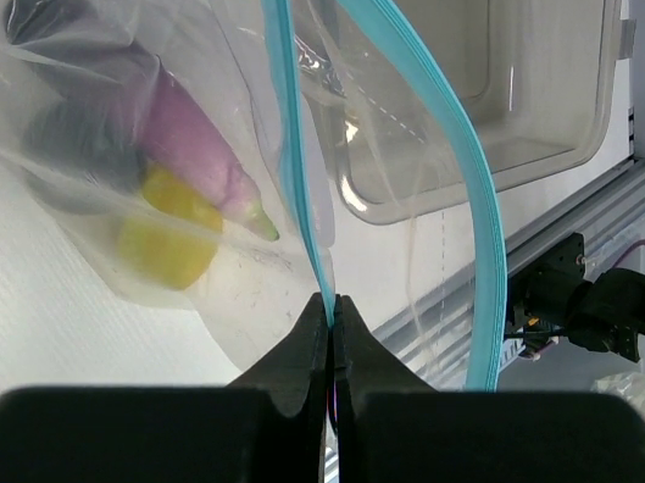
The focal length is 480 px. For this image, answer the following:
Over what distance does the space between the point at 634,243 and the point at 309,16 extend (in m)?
0.627

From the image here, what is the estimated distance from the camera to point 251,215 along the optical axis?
34.9cm

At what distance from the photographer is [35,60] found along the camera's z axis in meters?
0.276

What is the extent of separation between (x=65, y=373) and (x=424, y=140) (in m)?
0.328

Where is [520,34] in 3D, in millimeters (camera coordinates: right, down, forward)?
(196, -206, 462)

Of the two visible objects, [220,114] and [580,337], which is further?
[580,337]

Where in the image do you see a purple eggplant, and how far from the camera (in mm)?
(187, 148), 315 mm

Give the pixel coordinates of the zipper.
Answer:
(284, 128)

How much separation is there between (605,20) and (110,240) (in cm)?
44.2

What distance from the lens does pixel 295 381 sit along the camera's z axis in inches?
3.12

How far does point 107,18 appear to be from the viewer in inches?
11.35

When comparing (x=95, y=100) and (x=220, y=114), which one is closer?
(x=95, y=100)

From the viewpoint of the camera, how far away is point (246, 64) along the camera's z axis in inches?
13.06

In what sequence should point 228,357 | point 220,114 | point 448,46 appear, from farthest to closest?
point 448,46 > point 228,357 > point 220,114

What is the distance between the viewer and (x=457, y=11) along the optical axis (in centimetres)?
42.9

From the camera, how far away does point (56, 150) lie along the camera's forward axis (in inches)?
11.54

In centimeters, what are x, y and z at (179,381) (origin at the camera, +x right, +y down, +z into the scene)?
(-11.3, 11.1, 38.0)

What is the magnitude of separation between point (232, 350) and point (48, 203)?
0.176 m

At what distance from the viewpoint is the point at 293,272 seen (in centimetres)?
38.9
